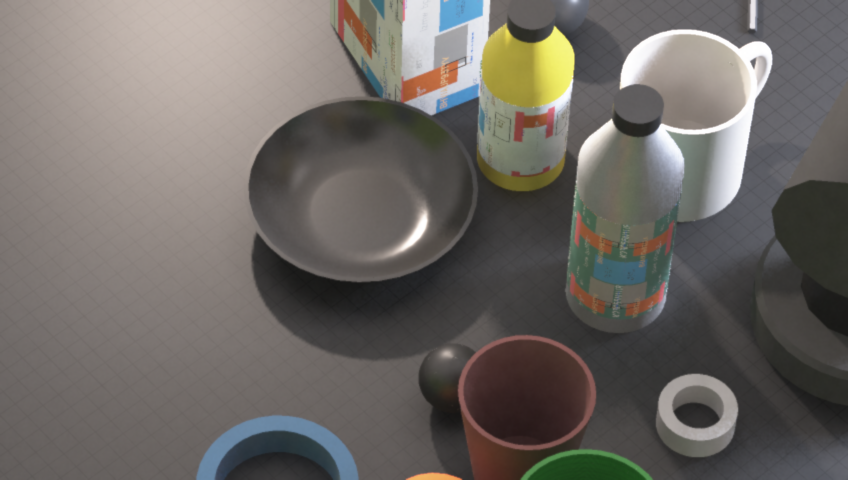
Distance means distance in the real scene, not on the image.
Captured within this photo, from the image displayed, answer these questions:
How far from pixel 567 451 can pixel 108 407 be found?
0.31 metres

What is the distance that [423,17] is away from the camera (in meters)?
1.95

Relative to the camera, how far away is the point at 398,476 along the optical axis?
6.133ft

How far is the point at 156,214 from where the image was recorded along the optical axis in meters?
1.99

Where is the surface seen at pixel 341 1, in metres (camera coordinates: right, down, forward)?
(-0.055, -0.160, 2.046)

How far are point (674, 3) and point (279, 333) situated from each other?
385 millimetres

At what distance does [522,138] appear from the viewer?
6.425 feet

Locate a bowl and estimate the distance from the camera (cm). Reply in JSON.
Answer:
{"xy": [360, 189], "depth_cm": 199.6}

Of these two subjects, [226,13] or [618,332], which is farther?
[226,13]

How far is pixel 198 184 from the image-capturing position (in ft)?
6.56

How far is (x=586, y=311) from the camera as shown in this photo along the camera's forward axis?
1.93 metres

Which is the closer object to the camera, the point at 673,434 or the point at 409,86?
the point at 673,434

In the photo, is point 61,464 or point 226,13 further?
point 226,13

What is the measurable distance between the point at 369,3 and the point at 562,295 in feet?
0.75

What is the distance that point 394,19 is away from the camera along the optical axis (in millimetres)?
1959

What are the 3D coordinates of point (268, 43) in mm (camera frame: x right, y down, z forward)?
(-105, -133, 2074)

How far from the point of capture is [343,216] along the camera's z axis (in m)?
1.98

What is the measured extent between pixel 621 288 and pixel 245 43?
0.34 m
